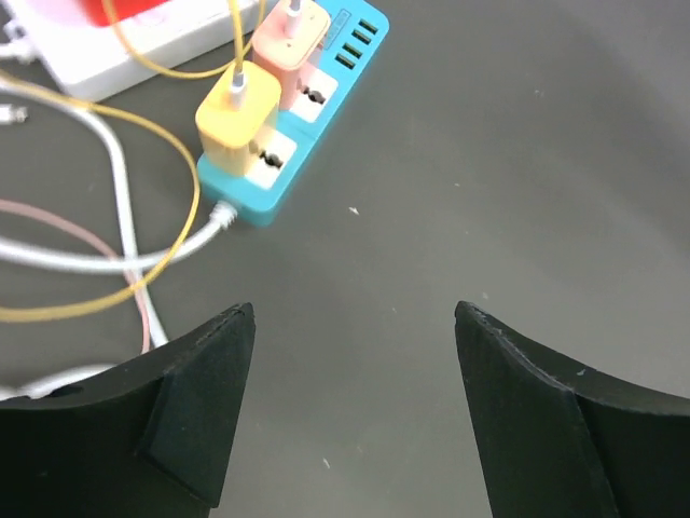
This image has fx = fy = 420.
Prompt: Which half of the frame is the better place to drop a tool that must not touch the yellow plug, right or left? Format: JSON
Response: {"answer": "right"}

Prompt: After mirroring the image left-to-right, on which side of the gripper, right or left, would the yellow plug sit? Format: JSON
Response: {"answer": "right"}

